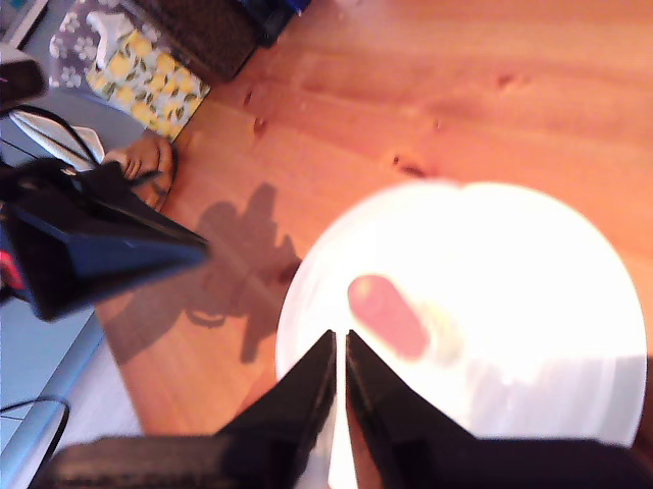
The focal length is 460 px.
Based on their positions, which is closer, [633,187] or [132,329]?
[633,187]

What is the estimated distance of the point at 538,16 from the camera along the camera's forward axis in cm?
35.0

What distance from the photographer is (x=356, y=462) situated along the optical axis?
0.107 metres

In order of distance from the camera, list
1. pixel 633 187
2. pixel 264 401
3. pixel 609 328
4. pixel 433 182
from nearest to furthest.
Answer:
pixel 264 401
pixel 609 328
pixel 633 187
pixel 433 182

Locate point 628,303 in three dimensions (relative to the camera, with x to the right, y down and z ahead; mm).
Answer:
(138, 28, 219)

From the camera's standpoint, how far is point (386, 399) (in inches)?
3.57

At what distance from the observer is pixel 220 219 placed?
1.698ft

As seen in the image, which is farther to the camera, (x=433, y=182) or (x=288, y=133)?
(x=288, y=133)

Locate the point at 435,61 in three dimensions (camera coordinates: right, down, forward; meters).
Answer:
(0.089, -0.158, 0.403)

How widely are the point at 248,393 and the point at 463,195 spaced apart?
227 millimetres

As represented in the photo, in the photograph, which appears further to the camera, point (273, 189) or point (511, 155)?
point (273, 189)

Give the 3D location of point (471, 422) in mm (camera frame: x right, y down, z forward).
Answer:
(74, 95, 247)

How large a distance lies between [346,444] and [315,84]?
38.2 centimetres

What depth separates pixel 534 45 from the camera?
1.118 feet

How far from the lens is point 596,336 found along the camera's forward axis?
22.3cm

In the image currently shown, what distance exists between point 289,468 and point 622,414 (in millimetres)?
196

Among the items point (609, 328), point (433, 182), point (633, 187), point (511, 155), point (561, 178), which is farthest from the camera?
point (433, 182)

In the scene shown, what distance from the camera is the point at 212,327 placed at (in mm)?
440

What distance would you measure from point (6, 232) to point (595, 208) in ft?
0.975

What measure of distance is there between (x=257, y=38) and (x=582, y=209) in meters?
0.535

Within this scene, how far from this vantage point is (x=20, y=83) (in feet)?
0.821

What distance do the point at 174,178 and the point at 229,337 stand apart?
0.313m

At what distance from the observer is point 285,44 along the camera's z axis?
609mm
